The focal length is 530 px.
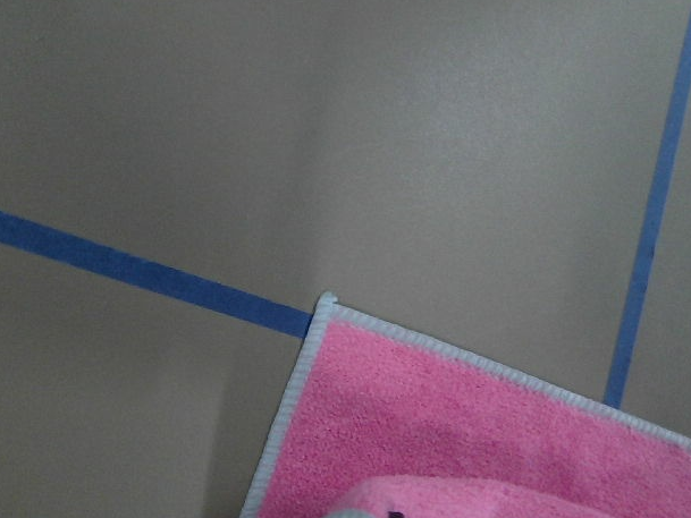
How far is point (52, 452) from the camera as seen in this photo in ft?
0.597

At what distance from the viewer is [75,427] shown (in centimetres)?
18.4

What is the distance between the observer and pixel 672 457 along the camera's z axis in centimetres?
25.1

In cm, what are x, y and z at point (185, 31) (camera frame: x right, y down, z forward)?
(-6.1, -8.7, 20.0)

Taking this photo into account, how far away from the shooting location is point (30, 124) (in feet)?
0.605

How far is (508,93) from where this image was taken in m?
0.238

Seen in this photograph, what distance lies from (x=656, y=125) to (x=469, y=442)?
178mm

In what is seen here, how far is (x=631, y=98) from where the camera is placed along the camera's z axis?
25.6 centimetres

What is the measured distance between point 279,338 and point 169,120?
0.093 meters

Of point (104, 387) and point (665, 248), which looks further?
point (665, 248)

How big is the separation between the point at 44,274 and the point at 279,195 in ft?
0.291

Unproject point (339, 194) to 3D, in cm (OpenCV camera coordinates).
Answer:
(-0.2, -2.6, 21.5)

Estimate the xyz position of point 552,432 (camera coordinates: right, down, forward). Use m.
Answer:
(0.091, 0.077, 0.233)

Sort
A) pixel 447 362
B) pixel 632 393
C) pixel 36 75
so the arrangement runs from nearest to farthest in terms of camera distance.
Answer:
1. pixel 36 75
2. pixel 447 362
3. pixel 632 393

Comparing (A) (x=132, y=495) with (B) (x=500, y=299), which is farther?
(B) (x=500, y=299)

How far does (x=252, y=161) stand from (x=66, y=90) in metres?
0.070

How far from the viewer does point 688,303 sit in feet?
0.853

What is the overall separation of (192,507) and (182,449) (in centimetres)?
2.2

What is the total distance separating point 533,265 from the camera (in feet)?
0.779

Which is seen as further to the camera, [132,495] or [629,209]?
[629,209]

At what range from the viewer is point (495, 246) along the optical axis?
23.3cm

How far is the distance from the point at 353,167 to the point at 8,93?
0.420 feet

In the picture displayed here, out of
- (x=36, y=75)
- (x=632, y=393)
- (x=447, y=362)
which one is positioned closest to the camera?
(x=36, y=75)
